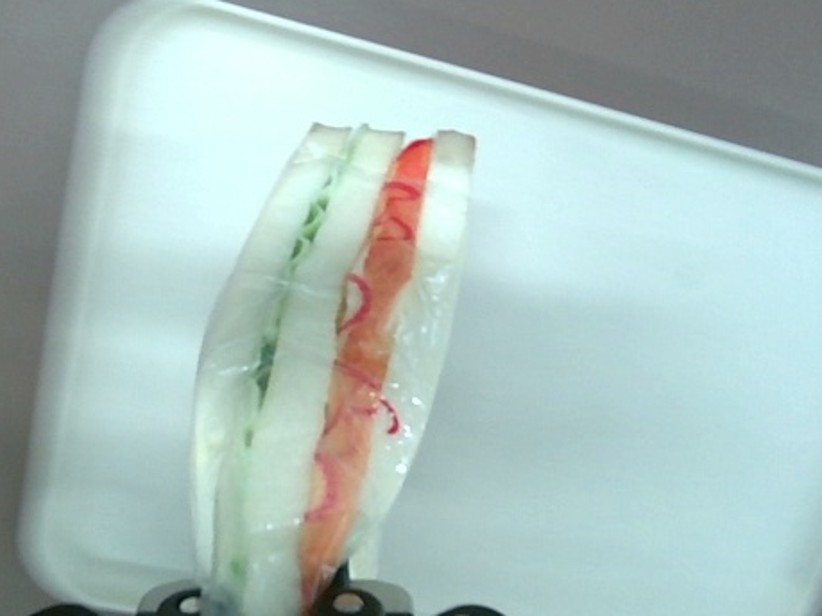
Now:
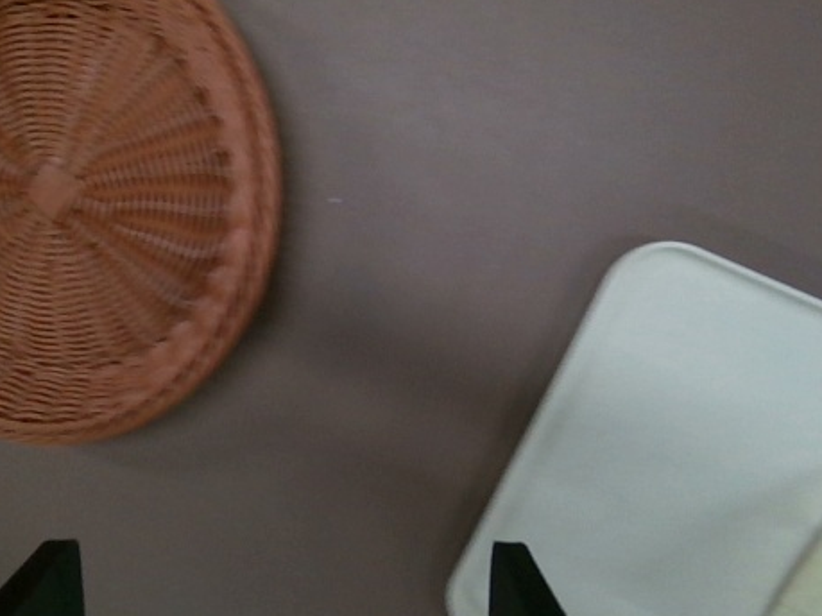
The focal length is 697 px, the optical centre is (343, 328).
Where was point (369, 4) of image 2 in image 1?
out of view
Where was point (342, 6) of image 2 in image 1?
out of view
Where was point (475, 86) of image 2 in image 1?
out of view
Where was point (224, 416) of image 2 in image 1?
out of view
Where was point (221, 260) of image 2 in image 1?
out of view
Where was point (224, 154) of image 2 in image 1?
out of view
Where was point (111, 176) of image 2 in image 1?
out of view
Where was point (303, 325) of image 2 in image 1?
out of view
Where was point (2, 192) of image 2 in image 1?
out of view
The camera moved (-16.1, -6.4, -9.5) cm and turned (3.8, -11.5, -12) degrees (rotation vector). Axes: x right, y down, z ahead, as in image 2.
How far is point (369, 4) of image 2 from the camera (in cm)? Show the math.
Match in image 1: out of view, so can't triangulate
Estimated depth: about 38.2 cm
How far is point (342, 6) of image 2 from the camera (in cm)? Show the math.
Match in image 1: out of view, so can't triangulate
Estimated depth: about 38.4 cm
